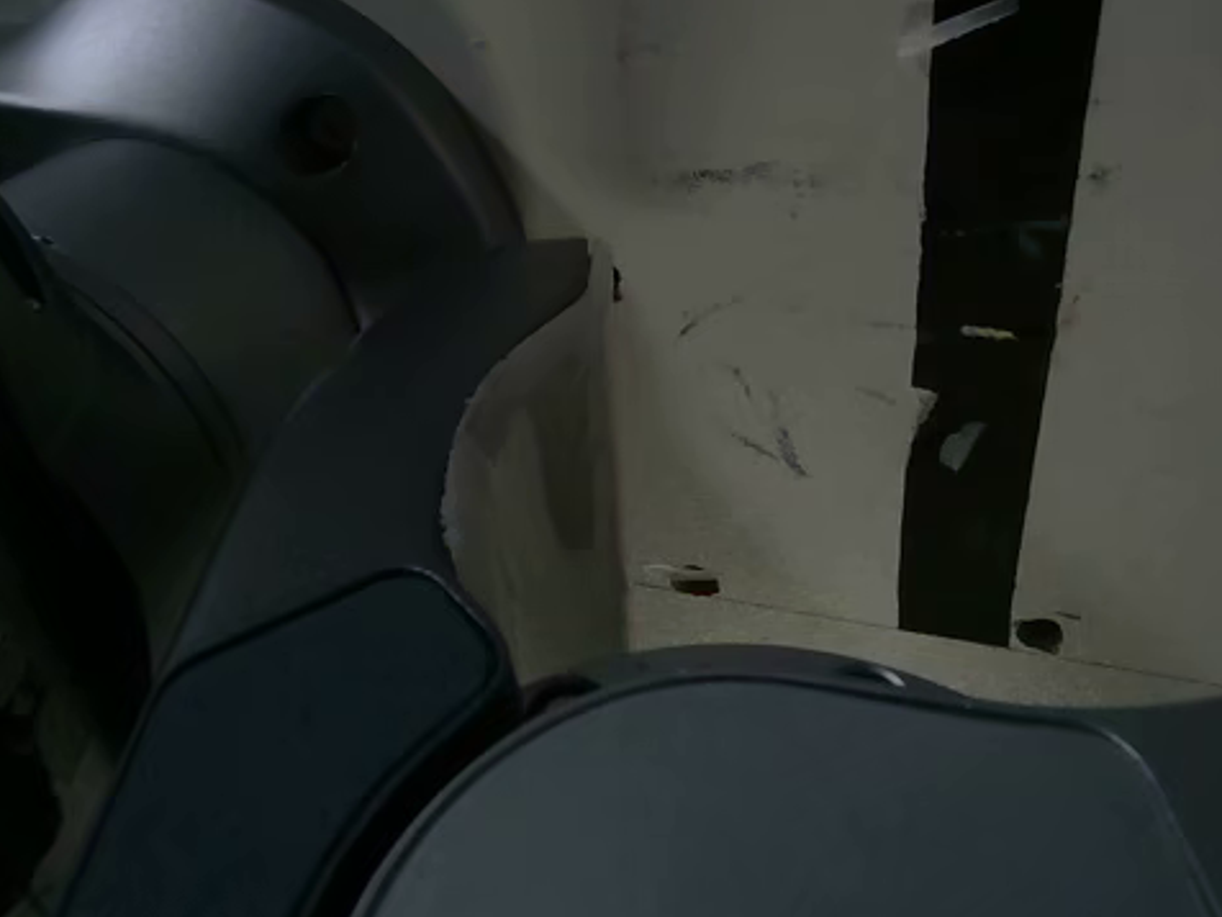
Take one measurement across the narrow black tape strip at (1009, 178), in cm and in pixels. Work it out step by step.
Actual span: about 2.0 cm
Edges: (926, 167), (1073, 188)
Apparent span = sqrt((1073 - 926)^2 + (188 - 167)^2) = 148 px
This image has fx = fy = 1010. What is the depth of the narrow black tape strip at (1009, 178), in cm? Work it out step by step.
Depth = focal length * actual span / apparent span = 1010 * 2.0 / 148 = 13.6 cm
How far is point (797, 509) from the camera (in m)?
0.19
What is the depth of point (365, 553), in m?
0.08
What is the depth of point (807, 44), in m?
0.14
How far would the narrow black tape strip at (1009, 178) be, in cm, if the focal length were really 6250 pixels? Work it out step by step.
Depth = focal length * actual span / apparent span = 6250 * 2.0 / 148 = 84.5 cm
